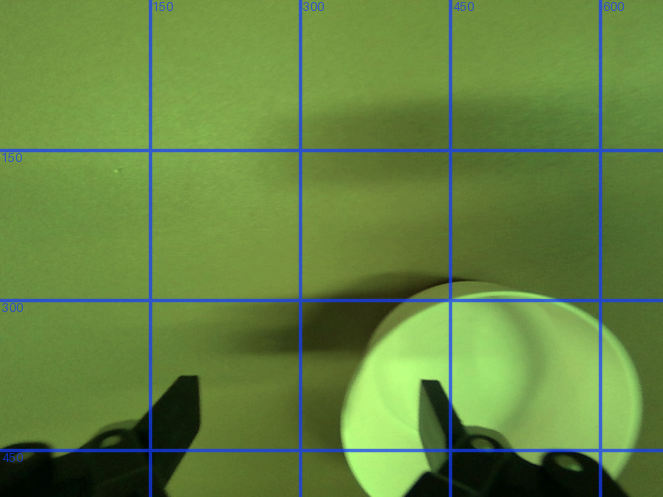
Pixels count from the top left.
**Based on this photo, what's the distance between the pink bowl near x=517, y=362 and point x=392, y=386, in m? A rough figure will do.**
0.06

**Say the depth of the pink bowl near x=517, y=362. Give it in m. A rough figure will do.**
0.20

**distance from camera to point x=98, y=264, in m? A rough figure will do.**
0.19

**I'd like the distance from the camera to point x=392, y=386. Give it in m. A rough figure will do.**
0.20

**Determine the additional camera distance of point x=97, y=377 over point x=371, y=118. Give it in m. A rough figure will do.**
0.03

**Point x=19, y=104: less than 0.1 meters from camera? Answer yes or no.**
No.

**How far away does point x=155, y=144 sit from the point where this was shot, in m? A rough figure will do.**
0.18

